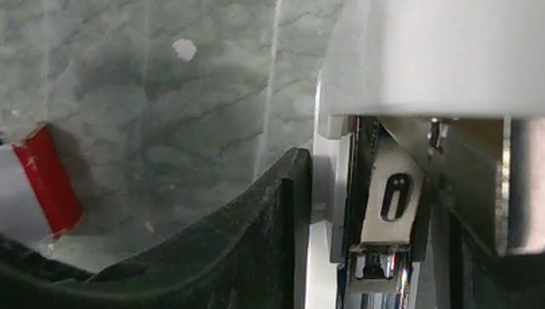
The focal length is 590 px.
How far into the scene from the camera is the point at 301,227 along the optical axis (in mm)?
141

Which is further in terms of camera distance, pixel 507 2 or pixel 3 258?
pixel 3 258

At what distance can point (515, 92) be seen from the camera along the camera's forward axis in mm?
64

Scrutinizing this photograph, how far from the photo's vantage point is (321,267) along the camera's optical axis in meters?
0.16

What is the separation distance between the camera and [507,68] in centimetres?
6.4

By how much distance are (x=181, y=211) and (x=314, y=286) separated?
59 mm

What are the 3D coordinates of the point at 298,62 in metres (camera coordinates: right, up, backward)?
(0.007, 0.024, -0.156)

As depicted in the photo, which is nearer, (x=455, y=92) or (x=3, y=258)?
(x=455, y=92)

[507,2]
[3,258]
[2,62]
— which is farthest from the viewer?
[2,62]

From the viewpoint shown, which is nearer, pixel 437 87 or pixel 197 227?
pixel 437 87

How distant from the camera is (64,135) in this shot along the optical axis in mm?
210

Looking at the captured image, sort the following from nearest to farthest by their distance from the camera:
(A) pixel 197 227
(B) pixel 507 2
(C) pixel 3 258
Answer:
(B) pixel 507 2, (A) pixel 197 227, (C) pixel 3 258

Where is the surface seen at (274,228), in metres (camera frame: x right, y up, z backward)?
(0.001, -0.013, -0.110)

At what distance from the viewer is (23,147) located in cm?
20.1

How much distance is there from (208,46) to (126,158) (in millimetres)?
54

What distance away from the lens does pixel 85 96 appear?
197mm

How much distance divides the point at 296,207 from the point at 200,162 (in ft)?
0.20

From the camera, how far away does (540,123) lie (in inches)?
2.77

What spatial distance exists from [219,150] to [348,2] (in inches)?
2.71

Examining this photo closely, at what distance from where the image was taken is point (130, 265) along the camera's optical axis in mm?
87

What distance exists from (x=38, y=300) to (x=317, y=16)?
114 millimetres

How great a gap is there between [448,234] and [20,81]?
0.16 m

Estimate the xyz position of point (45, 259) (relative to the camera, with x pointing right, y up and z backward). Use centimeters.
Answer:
(-6.5, -3.0, -19.3)
